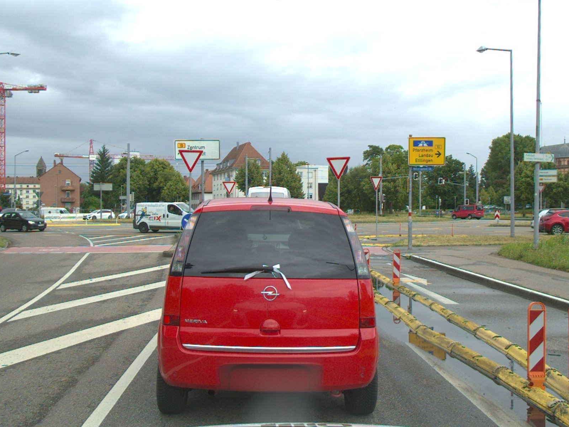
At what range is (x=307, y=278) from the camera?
3943 millimetres

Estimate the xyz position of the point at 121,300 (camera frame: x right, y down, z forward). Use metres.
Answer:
(-2.81, 1.43, 9.87)

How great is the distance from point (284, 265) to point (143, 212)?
116 feet

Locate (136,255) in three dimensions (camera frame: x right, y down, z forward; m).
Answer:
(-5.09, 1.38, 19.73)

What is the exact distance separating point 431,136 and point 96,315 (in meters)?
18.0

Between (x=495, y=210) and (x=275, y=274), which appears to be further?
(x=495, y=210)

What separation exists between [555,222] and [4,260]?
2979 cm

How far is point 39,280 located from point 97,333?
22.9 ft

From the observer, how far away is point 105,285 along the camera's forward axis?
39.5ft

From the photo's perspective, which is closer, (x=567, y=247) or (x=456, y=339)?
(x=456, y=339)

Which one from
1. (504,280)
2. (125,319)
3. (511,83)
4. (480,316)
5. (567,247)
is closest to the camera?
(125,319)

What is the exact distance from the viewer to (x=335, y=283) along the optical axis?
396 cm

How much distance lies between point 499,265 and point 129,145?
5806 cm

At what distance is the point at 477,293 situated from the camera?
11374 mm

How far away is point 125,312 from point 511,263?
448 inches

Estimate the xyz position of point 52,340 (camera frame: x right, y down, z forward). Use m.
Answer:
(-2.75, 1.43, 6.78)

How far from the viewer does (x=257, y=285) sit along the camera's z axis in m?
3.90

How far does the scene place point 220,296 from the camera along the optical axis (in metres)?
3.92

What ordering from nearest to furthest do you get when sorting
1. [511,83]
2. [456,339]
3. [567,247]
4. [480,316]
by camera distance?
[456,339], [480,316], [567,247], [511,83]

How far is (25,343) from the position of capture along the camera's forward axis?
6.75 meters

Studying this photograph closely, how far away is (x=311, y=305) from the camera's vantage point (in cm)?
390

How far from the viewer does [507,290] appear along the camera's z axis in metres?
11.8

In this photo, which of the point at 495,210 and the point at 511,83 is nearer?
the point at 511,83
